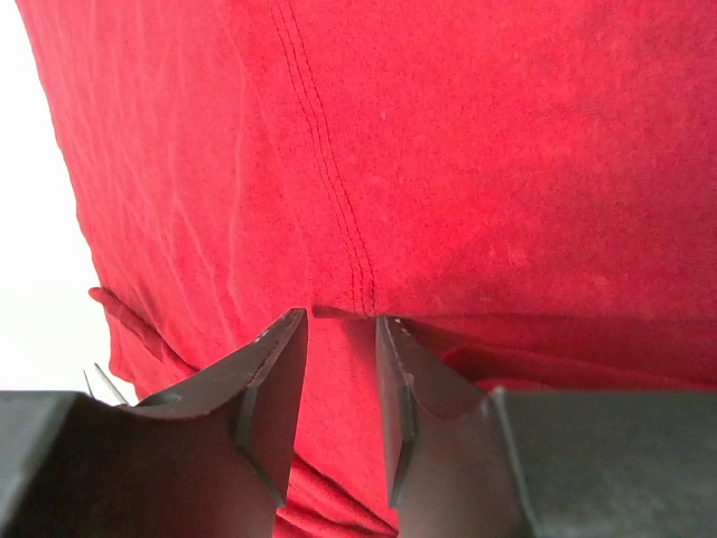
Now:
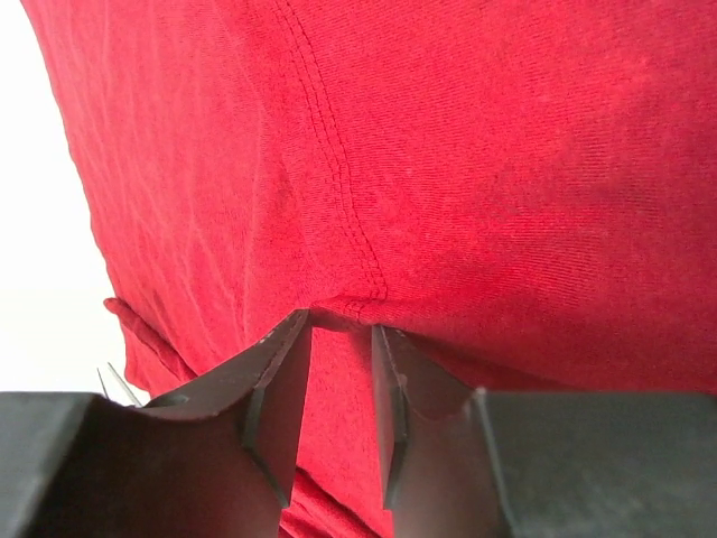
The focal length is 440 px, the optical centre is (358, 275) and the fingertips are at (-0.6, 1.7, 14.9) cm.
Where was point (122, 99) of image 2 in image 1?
[107, 77]
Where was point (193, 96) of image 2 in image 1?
[176, 67]
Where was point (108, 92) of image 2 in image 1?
[93, 71]
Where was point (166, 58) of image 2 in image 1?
[150, 31]
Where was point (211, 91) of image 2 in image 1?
[193, 60]
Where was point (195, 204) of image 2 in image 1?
[177, 177]
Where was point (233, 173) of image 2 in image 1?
[215, 138]
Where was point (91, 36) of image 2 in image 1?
[77, 14]
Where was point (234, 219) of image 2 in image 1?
[216, 188]
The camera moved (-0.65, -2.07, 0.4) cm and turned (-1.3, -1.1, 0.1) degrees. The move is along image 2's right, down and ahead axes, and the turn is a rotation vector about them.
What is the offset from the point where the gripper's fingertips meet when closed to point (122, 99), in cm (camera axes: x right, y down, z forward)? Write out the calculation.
Match in image 1: (107, 77)
Lens distortion: small
Corrected for the turn = (107, 77) rotated by (1.3, 1.1, -0.1) degrees = (115, 68)
Parallax in y = 68 - 99 = -31 px
Pixels from centre = 68 - 275 = -207 px
Depth = (focal length * move down - pixels from centre * move ahead) / parallax = (440 * (-2.07) - (-207) * 0.4) / (-31) = (-910.8 - (-82.8)) / (-31) = -828 / (-31) = 26.7 cm
Right of the camera ~ -14.5 cm
Down from the camera ~ -10.9 cm
Offset = (right, down, depth) - fingertips = (-14.5, -10.9, 26.7) - (-0.6, 1.7, 14.9) = (-13.9, -12.6, 11.8) cm
Would closing now pinch that exact spot? no
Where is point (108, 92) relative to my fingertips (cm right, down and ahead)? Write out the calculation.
Match in image 1: (93, 71)
Lens distortion: small
Corrected for the turn = (93, 71) rotated by (1.3, 1.1, -0.1) degrees = (101, 62)
Parallax in y = 62 - 92 = -30 px
Pixels from centre = 62 - 275 = -213 px
Depth = (focal length * move down - pixels from centre * move ahead) / parallax = (440 * (-2.07) - (-213) * 0.4) / (-30) = (-910.8 - (-85.2)) / (-30) = -825.6 / (-30) = 27.5 cm
Right of the camera ~ -15.9 cm
Down from the camera ~ -11.6 cm
Offset = (right, down, depth) - fingertips = (-15.9, -11.6, 27.5) - (-0.6, 1.7, 14.9) = (-15.3, -13.3, 12.6) cm
Would closing now pinch that exact spot? no
